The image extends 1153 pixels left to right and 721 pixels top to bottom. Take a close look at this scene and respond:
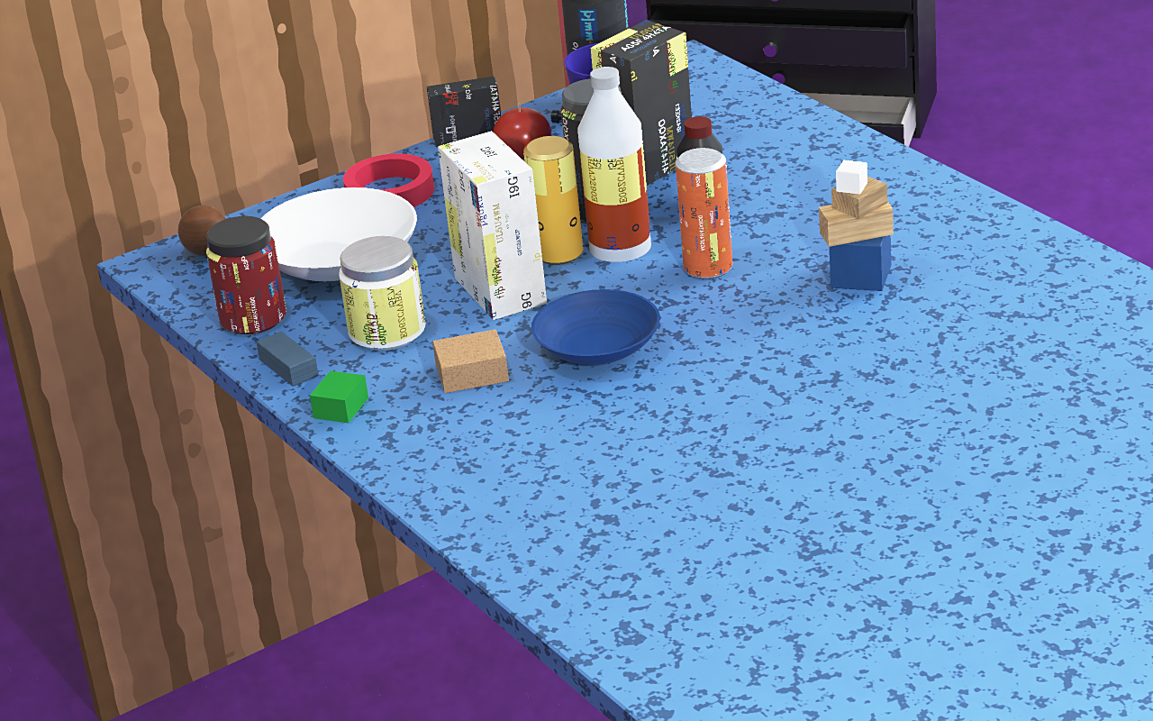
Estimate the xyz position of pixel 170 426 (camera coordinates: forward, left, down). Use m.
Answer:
(3.474, 0.545, 0.089)

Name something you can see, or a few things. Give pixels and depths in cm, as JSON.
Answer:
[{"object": "bowl", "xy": [333, 227], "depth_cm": 291.3}, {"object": "box", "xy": [493, 224], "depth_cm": 267.2}]

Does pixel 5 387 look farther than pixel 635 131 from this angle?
Yes

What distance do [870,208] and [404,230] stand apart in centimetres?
53.0

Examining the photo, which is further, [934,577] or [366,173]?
[366,173]

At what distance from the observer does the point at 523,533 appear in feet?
7.837

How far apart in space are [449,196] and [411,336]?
16.0 centimetres

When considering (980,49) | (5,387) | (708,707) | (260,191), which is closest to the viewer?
(708,707)

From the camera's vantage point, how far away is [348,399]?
2.572 m

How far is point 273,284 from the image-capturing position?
272.8 cm

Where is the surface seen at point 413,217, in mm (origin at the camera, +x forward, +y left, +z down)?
(2847, 179, -157)

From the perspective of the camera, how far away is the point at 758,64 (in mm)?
4897

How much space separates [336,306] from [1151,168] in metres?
2.353

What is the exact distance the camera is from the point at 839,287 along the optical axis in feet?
8.915

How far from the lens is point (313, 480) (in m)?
3.652

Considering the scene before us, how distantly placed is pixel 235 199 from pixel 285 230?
51.6 centimetres

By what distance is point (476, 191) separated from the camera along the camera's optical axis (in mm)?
2648

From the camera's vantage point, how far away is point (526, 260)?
2.710 m
